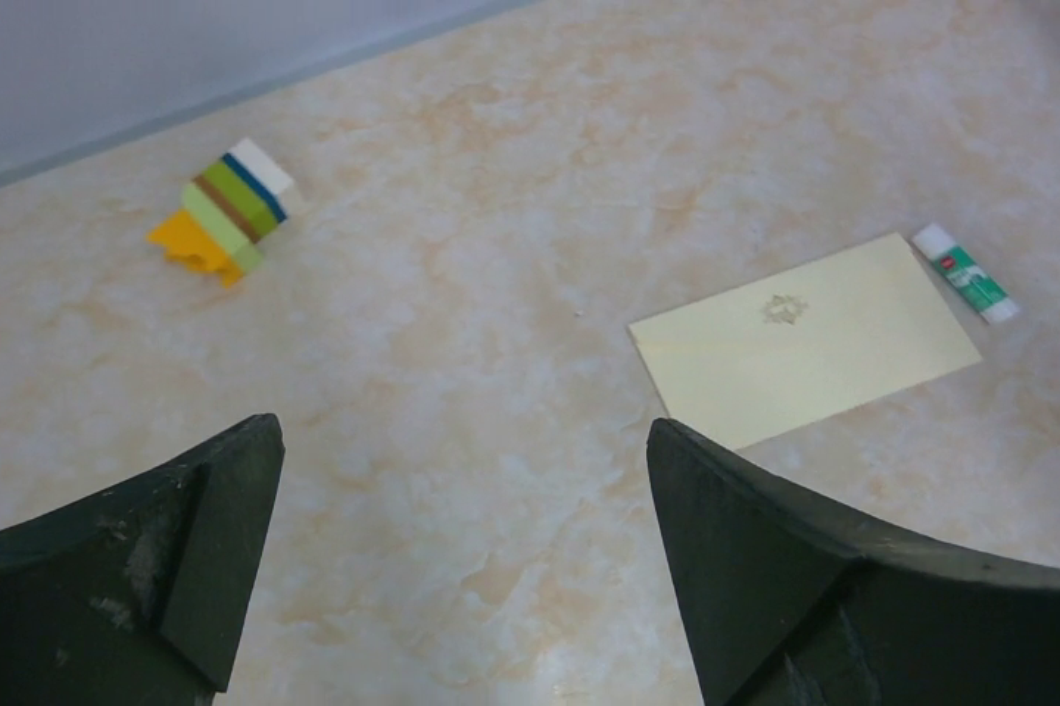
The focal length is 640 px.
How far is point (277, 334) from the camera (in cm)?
49.2
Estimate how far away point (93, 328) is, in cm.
50.6
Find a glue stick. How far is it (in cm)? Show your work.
Position in the image: (945, 253)
Edge pixels: (922, 231), (1007, 318)
Apparent size = sqrt((1007 - 922)^2 + (318 - 231)^2) = 122 px
Real size: about 8.1 cm
Depth = focal length * real size / apparent size = 640 * 8.1 / 122 = 42.5 cm
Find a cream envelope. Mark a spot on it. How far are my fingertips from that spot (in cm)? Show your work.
Where the fingertips would meet: pixel (459, 436), depth: about 14.9 cm
Cream envelope: pixel (789, 349), depth: about 45.3 cm
Forward = object depth - fingertip depth = 45.3 - 14.9 = 30.4 cm
Right of the fingertips: about 23.6 cm
Down from the fingertips: about -2.2 cm
Total distance = sqrt(forward^2 + right^2 + down^2) = sqrt(30.4^2 + 23.6^2 + (-2.2)^2) = 38.5 cm
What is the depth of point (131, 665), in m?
0.084
